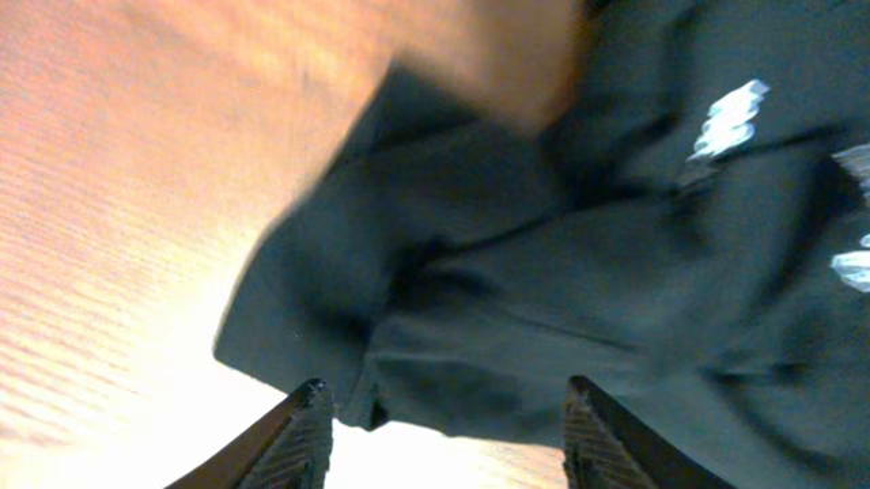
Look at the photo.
Which is it in the photo: is the black cloth at [494, 262] to the left or to the right of the small white logo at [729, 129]?

Left

To get the black cloth at [494, 262] onto the small white logo, is the required image direction down or up?

Up

